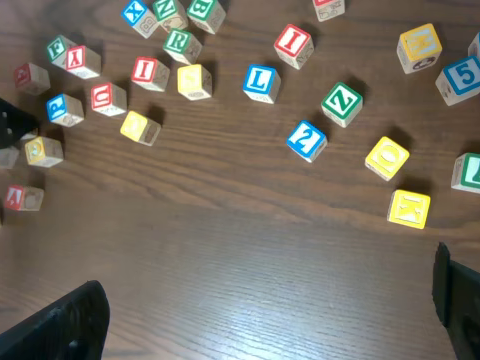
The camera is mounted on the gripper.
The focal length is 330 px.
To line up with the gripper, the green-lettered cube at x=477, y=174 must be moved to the left in this image.
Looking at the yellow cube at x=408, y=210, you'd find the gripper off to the left in this shot.
